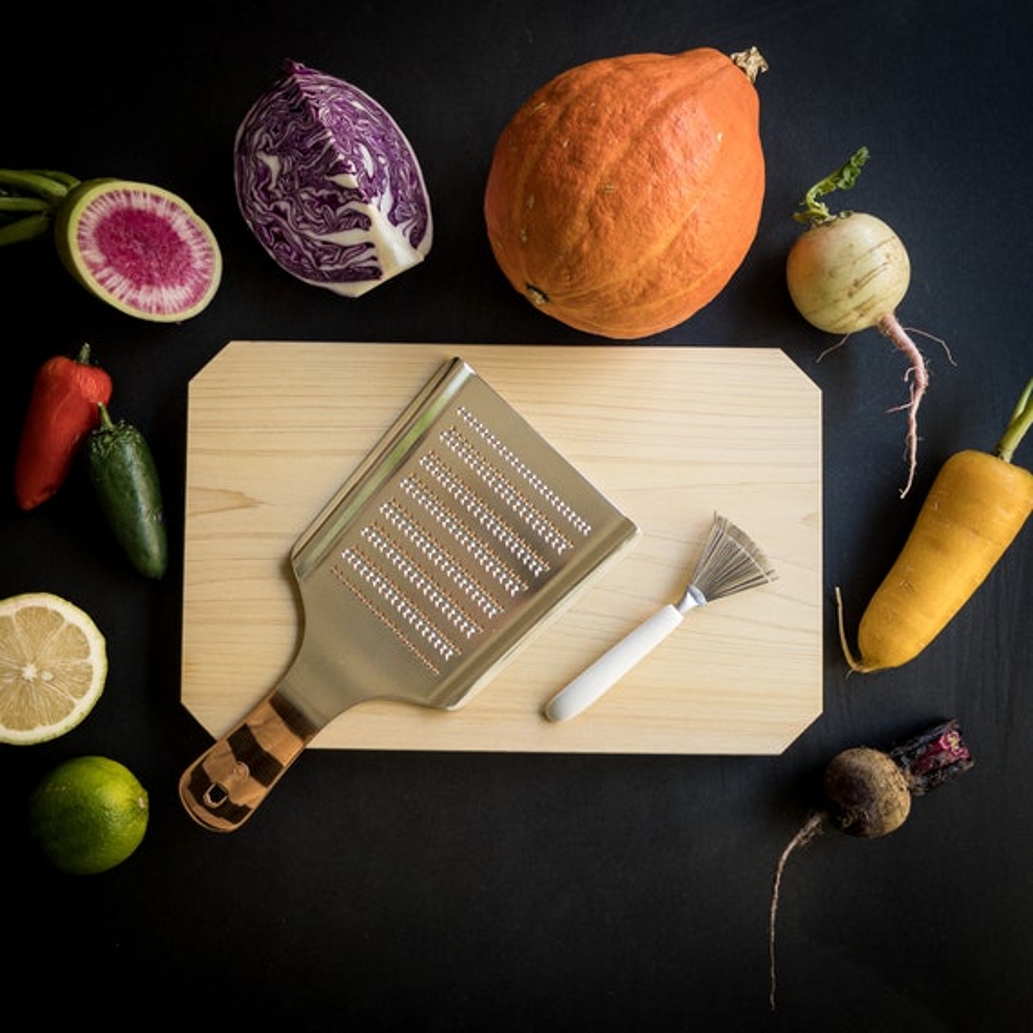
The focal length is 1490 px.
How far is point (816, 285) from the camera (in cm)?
69.9
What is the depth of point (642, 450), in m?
0.705
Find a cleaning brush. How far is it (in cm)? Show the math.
Pixel: (705, 586)
Edge pixels: (550, 720), (754, 542)
Size in the image = √((754 − 550)² + (720 − 542)²) = 271 px
Real size ≈ 12.7 cm
Depth = focal length × real size ÷ size in the image = 1490 × 12.7 ÷ 271 = 69.8 cm
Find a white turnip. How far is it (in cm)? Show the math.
Pixel: (856, 281)
Edge pixels: (816, 183), (914, 477)
Size in the image = √((914 − 816)² + (477 − 183)²) = 310 px
Real size ≈ 14.4 cm
Depth = focal length × real size ÷ size in the image = 1490 × 14.4 ÷ 310 = 69.2 cm
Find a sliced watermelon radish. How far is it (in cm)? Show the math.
Pixel: (138, 249)
Edge pixels: (60, 203), (214, 294)
Size in the image = √((214 − 60)² + (294 − 203)²) = 179 px
Real size ≈ 8.3 cm
Depth = focal length × real size ÷ size in the image = 1490 × 8.3 ÷ 179 = 69.1 cm
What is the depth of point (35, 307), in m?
0.720
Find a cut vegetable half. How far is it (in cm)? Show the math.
Pixel: (330, 183)
Edge pixels: (274, 84), (386, 279)
Size in the image = √((386 − 274)² + (279 − 84)²) = 225 px
Real size ≈ 10.2 cm
Depth = focal length × real size ÷ size in the image = 1490 × 10.2 ÷ 225 = 67.5 cm
